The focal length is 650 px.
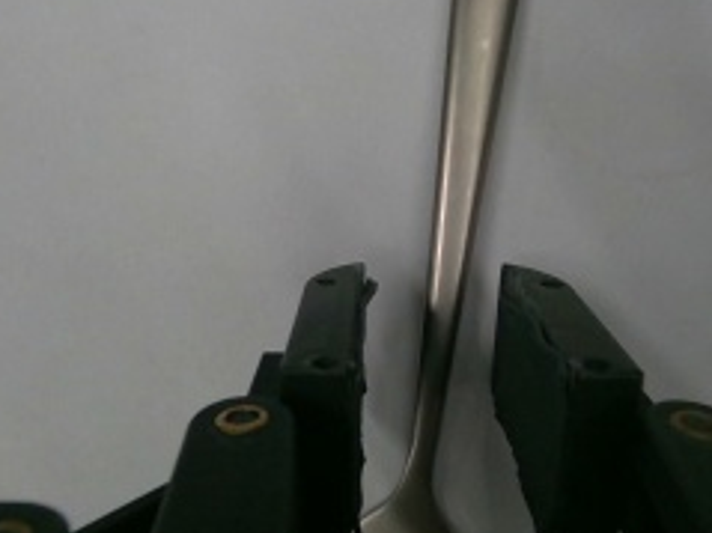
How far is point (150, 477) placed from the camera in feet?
0.388

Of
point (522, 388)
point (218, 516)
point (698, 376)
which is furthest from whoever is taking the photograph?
point (698, 376)

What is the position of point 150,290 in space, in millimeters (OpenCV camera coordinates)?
(-37, 4, 118)

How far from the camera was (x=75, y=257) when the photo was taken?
12.0cm

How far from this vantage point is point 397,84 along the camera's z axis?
115 millimetres

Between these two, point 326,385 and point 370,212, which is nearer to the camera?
point 326,385

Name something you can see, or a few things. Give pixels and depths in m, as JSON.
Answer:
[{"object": "fork", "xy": [451, 209], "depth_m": 0.113}]

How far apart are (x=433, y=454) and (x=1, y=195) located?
93 millimetres

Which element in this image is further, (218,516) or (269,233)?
(269,233)

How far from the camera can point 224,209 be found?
11.7 cm

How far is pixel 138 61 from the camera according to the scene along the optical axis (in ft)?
0.390

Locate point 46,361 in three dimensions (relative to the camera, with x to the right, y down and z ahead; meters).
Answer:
(-0.057, 0.018, 0.120)

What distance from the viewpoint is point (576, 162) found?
0.112m

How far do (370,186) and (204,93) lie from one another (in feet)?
0.114

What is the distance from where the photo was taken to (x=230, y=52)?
117 millimetres

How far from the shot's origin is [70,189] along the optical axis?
0.120m

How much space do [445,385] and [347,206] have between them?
36mm
